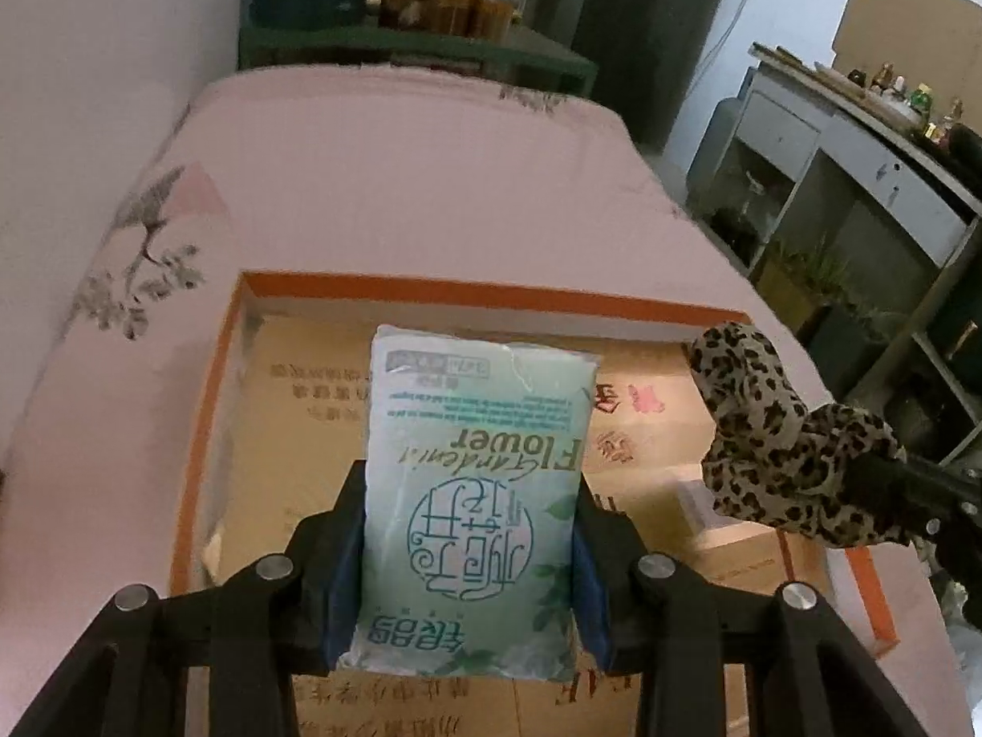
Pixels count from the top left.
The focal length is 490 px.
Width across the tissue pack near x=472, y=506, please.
I'd estimate 42 mm.
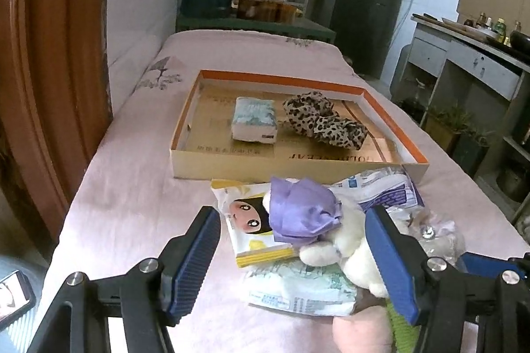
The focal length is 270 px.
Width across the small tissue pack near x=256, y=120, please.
I'd estimate 52 mm.
